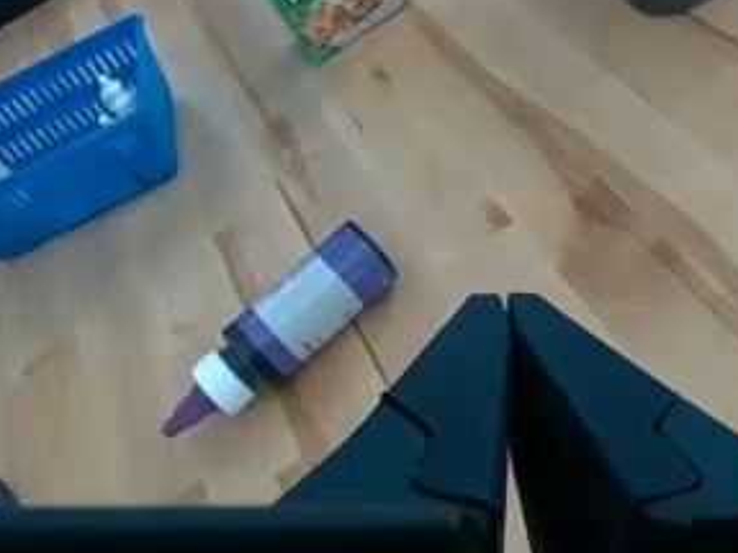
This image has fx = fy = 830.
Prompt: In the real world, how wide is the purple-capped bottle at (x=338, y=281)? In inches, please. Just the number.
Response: 1.4

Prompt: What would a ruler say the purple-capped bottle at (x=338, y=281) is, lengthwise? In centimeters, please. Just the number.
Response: 12.0

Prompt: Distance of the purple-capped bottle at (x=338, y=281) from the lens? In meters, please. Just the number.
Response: 0.361

